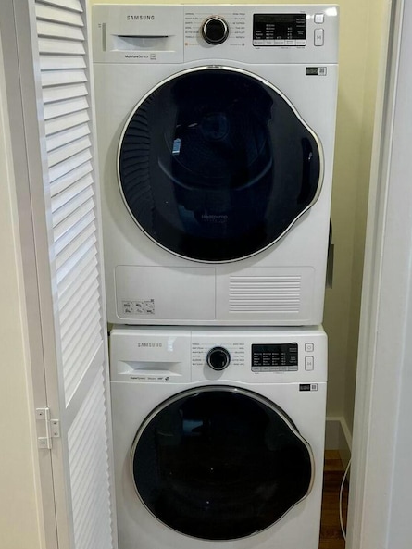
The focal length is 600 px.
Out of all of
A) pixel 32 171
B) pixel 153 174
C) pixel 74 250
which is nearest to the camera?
pixel 32 171

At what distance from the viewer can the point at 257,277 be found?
164 centimetres

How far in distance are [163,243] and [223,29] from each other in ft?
1.87

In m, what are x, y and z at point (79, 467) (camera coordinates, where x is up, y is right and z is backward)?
(-0.42, -0.28, -1.35)

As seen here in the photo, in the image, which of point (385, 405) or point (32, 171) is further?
point (385, 405)

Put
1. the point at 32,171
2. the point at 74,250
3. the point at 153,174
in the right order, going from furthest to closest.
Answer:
the point at 153,174 → the point at 74,250 → the point at 32,171

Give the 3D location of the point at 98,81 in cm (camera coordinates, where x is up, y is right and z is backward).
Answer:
(49, -27, -148)

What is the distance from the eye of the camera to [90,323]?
4.70 feet

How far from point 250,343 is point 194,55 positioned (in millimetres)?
780

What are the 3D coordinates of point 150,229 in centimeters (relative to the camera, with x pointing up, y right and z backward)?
(12, -15, -158)

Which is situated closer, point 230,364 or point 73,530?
point 73,530

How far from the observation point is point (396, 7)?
1.21m

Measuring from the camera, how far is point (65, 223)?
1211mm

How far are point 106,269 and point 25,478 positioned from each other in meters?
0.55

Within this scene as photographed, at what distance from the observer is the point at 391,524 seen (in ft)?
5.22

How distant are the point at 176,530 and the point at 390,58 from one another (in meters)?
1.41

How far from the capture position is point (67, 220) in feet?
4.01

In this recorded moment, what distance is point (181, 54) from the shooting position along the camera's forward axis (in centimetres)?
146

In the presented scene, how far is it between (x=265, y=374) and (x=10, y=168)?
909 millimetres

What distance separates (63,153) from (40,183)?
0.15 m

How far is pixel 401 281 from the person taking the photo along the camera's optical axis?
1.39 meters

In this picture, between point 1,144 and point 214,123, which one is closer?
point 1,144

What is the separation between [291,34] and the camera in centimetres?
144
